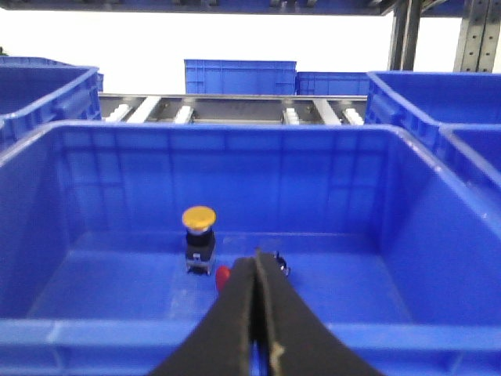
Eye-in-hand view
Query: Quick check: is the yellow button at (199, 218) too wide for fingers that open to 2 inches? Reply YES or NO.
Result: NO.
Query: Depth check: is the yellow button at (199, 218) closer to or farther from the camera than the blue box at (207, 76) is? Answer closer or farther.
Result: Closer.
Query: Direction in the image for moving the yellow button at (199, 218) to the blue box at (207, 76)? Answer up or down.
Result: Up.
